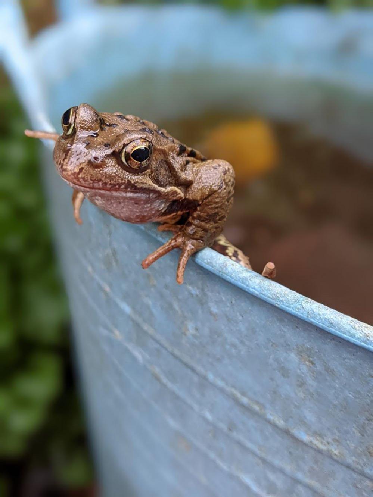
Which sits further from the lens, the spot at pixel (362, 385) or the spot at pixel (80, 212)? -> spot at pixel (80, 212)
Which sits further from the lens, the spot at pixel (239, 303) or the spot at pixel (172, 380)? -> spot at pixel (172, 380)
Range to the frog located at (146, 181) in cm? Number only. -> 12.4
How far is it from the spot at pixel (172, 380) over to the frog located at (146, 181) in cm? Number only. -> 3.5
